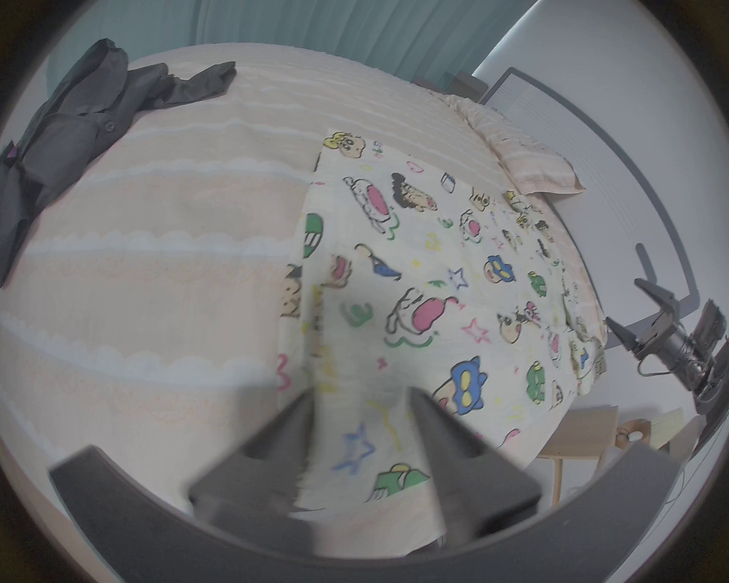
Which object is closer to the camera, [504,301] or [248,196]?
[248,196]

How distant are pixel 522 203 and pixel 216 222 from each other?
503 millimetres

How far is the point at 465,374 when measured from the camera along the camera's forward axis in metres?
0.122

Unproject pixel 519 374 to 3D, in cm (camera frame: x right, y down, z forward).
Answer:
(14.7, 7.8, 14.5)

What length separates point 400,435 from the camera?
0.305 ft

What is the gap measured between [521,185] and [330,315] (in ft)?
2.375

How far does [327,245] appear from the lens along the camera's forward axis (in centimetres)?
12.6

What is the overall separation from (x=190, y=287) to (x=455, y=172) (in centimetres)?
36.9

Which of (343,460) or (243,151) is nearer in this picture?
(343,460)

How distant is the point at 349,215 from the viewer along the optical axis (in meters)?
0.143

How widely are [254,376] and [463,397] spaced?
0.429ft

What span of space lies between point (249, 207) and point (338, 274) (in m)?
0.083

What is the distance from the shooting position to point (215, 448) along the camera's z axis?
0.215 feet

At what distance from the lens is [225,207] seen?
114 mm

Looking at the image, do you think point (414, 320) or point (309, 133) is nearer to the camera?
point (414, 320)

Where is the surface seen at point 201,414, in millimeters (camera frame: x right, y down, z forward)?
(-80, 61, 70)

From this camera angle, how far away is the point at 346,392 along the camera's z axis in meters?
0.093

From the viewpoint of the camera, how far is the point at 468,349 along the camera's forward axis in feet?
0.440

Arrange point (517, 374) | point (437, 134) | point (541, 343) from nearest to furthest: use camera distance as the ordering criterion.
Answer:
point (517, 374), point (541, 343), point (437, 134)

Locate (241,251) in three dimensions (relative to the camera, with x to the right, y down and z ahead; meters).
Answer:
(-0.076, -0.025, 0.110)

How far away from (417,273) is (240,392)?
0.140 meters

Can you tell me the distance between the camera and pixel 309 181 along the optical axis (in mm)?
149

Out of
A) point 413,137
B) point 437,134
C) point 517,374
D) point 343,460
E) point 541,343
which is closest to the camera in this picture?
point 343,460
